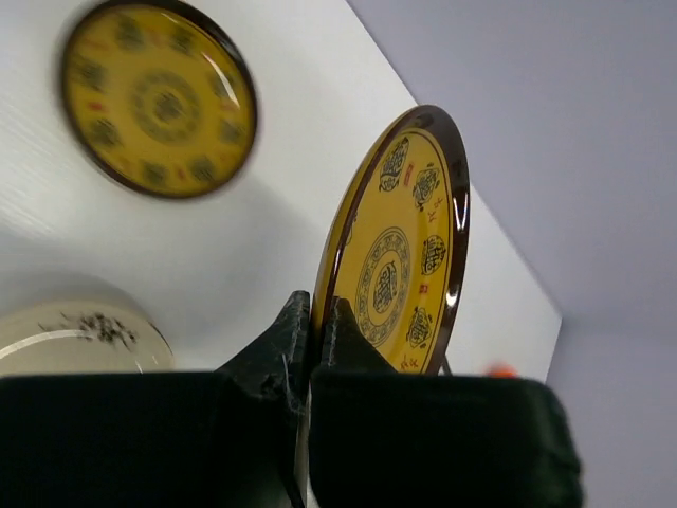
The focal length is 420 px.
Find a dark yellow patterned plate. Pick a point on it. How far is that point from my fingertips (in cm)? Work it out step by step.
Where the fingertips would meet: pixel (321, 304), depth: about 14.9 cm
Dark yellow patterned plate: pixel (159, 97), depth: about 31.3 cm
Ahead = object depth - fingertip depth = 31.3 - 14.9 = 16.4 cm
Right of the fingertips: about -13.0 cm
Down from the fingertips: about -13.8 cm
Total distance = sqrt(ahead^2 + right^2 + down^2) = sqrt(16.4^2 + (-13.0)^2 + (-13.8)^2) = 25.1 cm
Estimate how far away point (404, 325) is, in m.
0.22
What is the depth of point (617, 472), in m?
0.80
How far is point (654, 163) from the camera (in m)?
0.47
